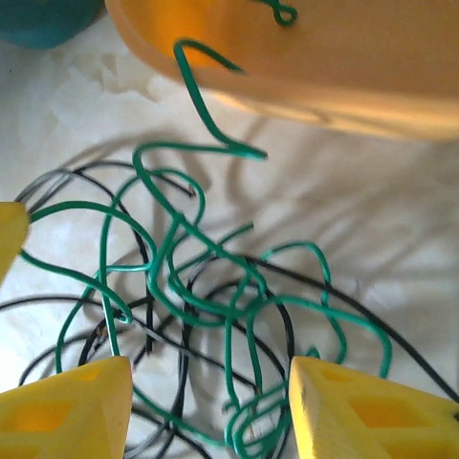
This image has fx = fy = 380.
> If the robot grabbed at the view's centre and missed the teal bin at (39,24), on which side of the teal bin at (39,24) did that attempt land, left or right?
right
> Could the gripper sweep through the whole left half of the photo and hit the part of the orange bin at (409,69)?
no
